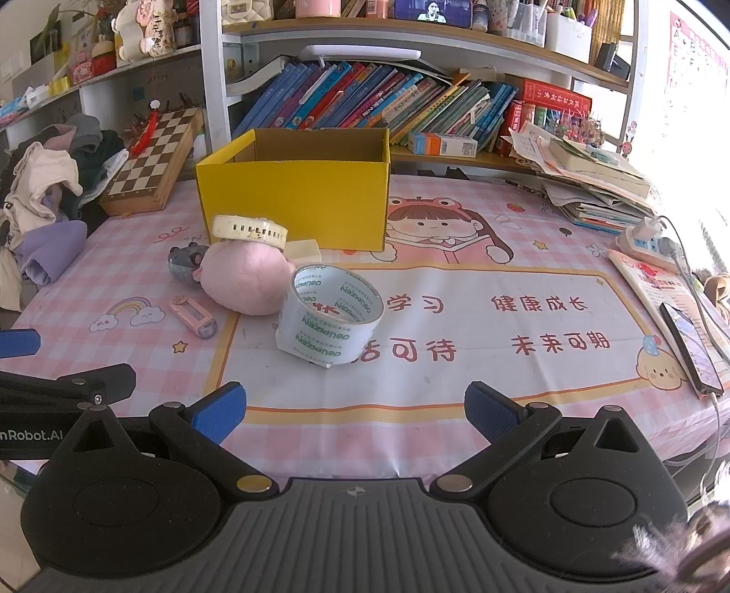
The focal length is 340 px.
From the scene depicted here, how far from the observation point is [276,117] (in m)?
0.664

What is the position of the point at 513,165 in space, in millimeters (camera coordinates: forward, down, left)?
(665, -312, -363)

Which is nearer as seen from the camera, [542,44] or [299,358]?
[299,358]

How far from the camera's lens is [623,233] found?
1.512 ft

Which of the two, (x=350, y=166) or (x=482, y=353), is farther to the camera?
(x=350, y=166)

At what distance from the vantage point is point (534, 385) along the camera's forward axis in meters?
0.273

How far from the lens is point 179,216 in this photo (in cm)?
51.7

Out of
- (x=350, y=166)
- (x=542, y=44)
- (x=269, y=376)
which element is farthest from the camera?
(x=542, y=44)

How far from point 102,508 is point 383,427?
224mm

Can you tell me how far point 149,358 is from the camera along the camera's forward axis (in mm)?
287

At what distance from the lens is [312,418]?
0.823 feet

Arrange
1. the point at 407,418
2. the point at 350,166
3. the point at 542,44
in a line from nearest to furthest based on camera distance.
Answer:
the point at 407,418 → the point at 350,166 → the point at 542,44

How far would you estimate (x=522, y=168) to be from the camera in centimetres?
66.0

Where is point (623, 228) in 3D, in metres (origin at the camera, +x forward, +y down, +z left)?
(0.502, -0.147, -0.532)

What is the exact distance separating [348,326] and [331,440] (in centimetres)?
8.6

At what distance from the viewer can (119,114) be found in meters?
0.710

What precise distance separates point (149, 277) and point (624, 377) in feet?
1.887

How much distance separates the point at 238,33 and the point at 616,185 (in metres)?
0.809

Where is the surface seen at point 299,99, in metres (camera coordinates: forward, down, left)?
(0.638, -0.443, 0.114)

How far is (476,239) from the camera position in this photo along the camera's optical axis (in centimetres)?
46.7

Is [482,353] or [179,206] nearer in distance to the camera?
[482,353]

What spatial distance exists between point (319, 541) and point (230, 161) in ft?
1.683

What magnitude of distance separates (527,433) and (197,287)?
379 mm
